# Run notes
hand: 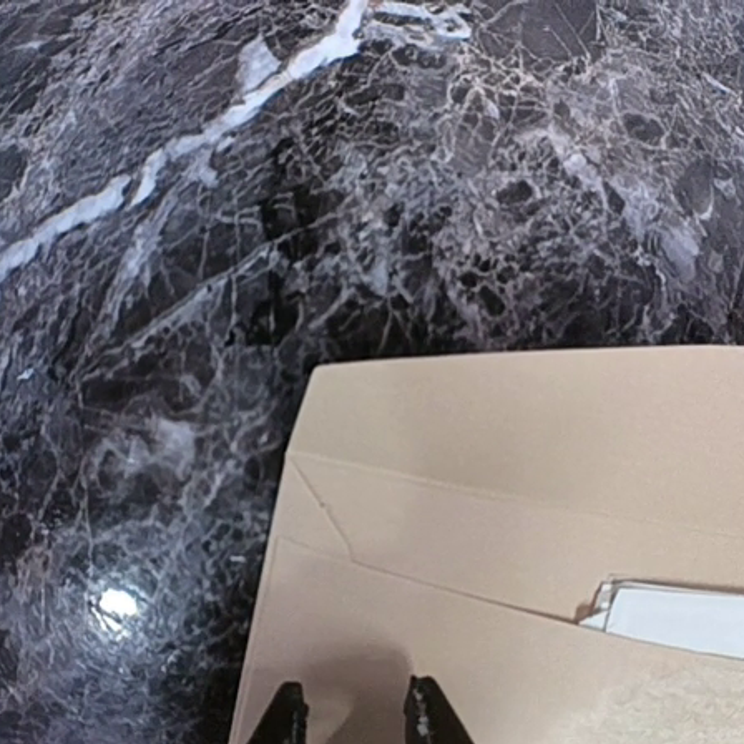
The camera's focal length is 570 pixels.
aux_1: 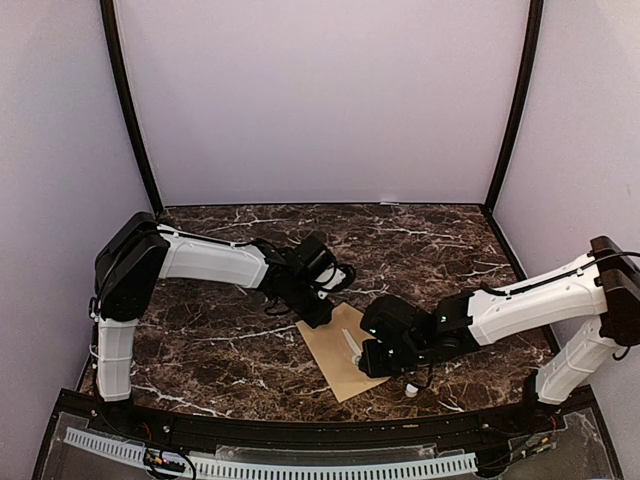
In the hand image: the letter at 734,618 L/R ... Right
